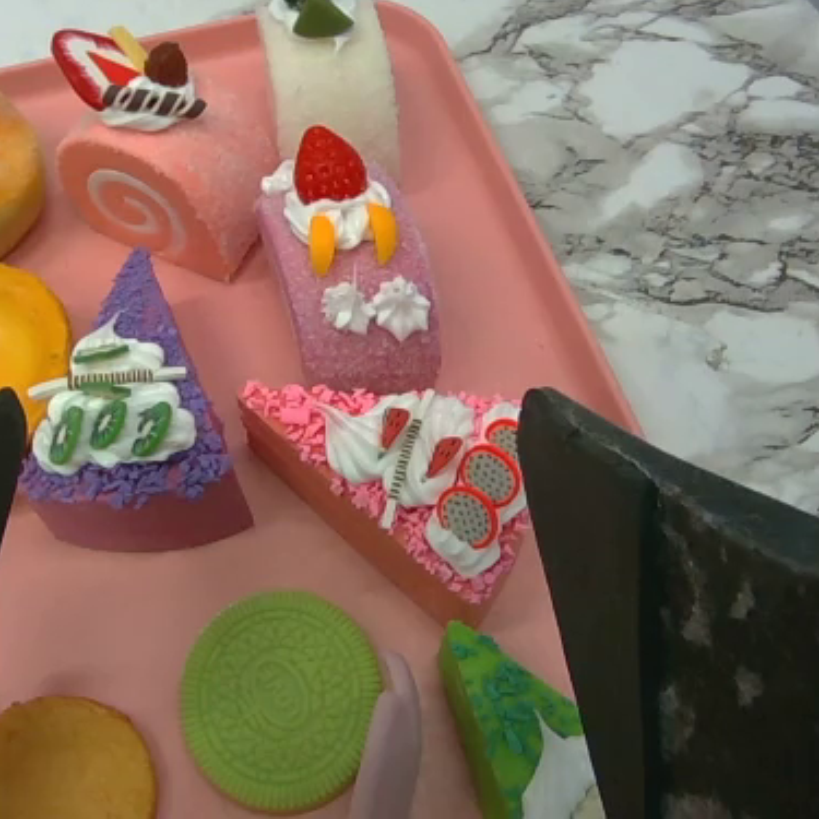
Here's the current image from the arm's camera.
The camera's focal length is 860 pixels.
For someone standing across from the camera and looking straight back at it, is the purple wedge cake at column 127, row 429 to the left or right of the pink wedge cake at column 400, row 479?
Right.
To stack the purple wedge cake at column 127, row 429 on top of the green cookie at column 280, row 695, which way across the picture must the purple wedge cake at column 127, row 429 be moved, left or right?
Right.
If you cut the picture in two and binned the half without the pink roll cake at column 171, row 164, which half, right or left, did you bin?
Right.
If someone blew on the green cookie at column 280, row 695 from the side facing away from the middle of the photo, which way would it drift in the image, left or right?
Right.
